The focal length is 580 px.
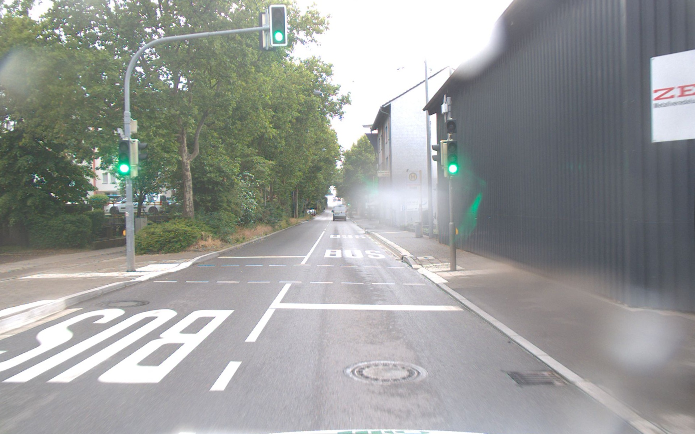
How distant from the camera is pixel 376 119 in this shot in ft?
187

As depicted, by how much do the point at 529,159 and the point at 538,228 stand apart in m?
1.61

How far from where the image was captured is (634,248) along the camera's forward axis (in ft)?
29.1

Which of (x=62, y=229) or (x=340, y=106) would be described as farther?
(x=340, y=106)

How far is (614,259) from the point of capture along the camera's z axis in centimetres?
967

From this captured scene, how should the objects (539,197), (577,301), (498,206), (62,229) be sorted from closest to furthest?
1. (577,301)
2. (539,197)
3. (498,206)
4. (62,229)

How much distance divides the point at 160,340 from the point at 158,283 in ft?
19.5

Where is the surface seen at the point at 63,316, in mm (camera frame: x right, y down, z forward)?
(-4244, 1437, 8564)

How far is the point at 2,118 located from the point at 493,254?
77.8 feet

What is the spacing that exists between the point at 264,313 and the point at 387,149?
152 feet

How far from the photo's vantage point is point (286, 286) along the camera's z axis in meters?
12.3

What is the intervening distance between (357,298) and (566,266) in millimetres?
4313

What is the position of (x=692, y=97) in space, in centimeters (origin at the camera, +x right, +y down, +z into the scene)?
(486, -158, 838)

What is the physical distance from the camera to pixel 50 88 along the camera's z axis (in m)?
21.0

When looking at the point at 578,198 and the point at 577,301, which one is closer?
the point at 577,301

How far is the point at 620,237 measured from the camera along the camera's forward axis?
30.8 ft

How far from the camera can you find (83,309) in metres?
9.24

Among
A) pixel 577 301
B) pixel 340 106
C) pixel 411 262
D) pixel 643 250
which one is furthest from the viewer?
pixel 340 106

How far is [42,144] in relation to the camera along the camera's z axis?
2657cm

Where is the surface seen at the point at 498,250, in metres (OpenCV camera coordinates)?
(4.10, 1.00, 16.50)

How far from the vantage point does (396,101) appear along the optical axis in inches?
1974

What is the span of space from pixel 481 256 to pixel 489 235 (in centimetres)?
102

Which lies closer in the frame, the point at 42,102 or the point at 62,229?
the point at 42,102
